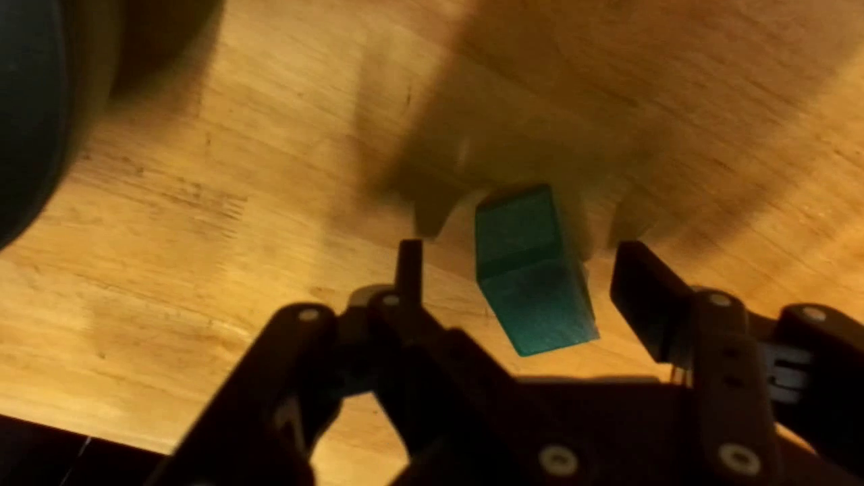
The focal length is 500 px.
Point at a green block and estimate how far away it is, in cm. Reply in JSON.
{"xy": [529, 279], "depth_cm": 14.1}
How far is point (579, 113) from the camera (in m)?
0.14
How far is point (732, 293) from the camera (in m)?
0.18
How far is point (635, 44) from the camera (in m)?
0.13
